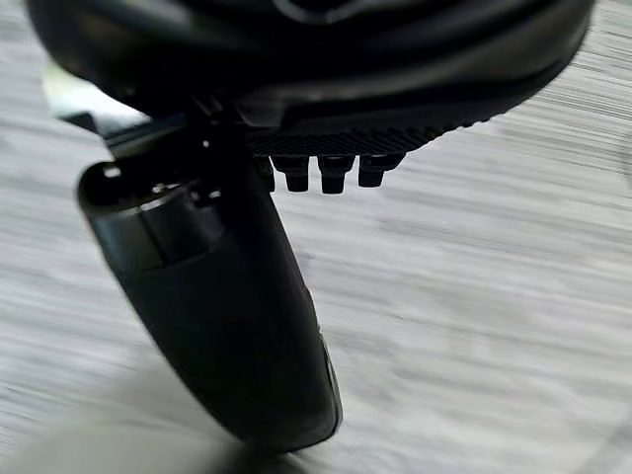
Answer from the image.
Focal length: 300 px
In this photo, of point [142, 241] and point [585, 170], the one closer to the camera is point [142, 241].
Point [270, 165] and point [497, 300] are 632mm apart.
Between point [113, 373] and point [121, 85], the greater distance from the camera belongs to point [113, 373].
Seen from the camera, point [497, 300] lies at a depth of 605mm.
